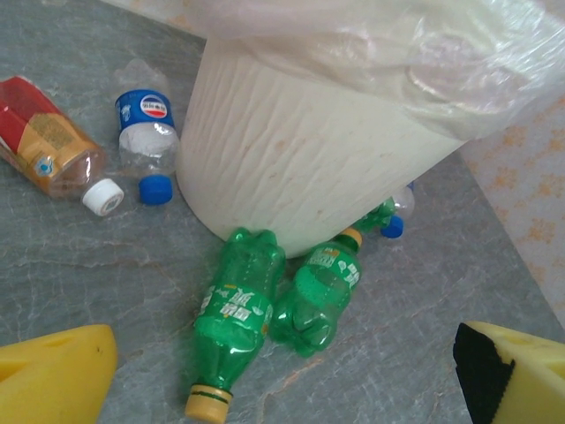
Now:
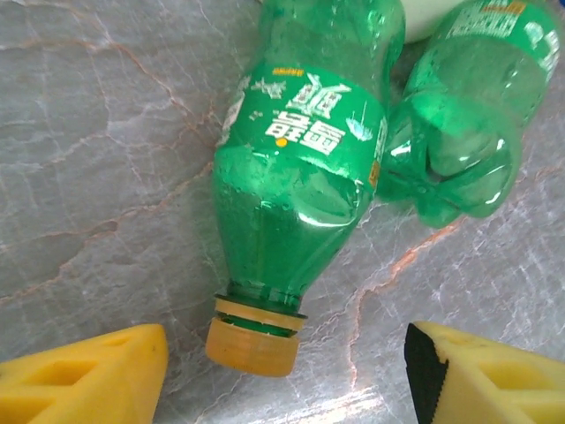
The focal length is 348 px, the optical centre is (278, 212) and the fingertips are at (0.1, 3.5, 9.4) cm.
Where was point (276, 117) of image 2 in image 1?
[224, 305]
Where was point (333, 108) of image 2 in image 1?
[247, 302]
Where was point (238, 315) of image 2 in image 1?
[202, 390]
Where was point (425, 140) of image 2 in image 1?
[291, 312]
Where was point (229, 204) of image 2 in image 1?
[201, 342]
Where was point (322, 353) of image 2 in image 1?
out of view
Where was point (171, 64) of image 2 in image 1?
[176, 270]
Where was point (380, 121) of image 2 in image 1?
[267, 306]
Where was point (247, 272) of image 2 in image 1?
[207, 372]
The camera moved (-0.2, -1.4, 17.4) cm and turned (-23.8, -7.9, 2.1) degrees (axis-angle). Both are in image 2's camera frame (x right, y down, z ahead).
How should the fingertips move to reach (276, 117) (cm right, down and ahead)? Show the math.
In image 1: (224, 305)
Lens distortion: small
With the camera's turn undone = (224, 305) rotated by (23.8, 7.9, -2.1) degrees = (274, 158)
Shift in y = 158 - 117 = 41 px
Pixels from centre = 158 - 212 = -54 px
Depth = (focal length · move down - pixels from centre · move ahead) / shift = (348 · (-1.4) - (-54) · 17.4) / 41 = (-487.2 - (-939.6)) / 41 = 452.4 / 41 = 11.0 cm
Right of the camera = (x - centre x) · depth / focal length = (276 - 278) · 11.0 / 348 = -0.1 cm
Down from the camera = (y - centre y) · depth / focal length = (117 - 212) · 11.0 / 348 = -3.0 cm
From the fingertips = (right, down, depth) - fingertips = (-0.1, -3.0, 11.0) - (0.1, 3.5, 9.4) = (-0.2, -6.5, 1.6) cm
Is that point where the fingertips would close? no
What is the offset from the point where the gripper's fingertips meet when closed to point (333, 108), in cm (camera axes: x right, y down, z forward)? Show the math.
In image 1: (247, 302)
Lens distortion: small
With the camera's turn undone = (247, 302) rotated by (23.8, 7.9, -2.1) degrees = (296, 155)
Shift in y = 155 - 108 = 47 px
Pixels from centre = 155 - 212 = -57 px
Depth = (focal length · move down - pixels from centre · move ahead) / shift = (348 · (-1.4) - (-57) · 17.4) / 47 = (-487.2 - (-991.8)) / 47 = 504.6 / 47 = 10.7 cm
Right of the camera = (x - centre x) · depth / focal length = (333 - 278) · 10.7 / 348 = 1.7 cm
Down from the camera = (y - centre y) · depth / focal length = (108 - 212) · 10.7 / 348 = -3.2 cm
From the fingertips = (right, down, depth) - fingertips = (1.7, -3.2, 10.7) - (0.1, 3.5, 9.4) = (1.6, -6.7, 1.3) cm
Is that point where the fingertips would close? no
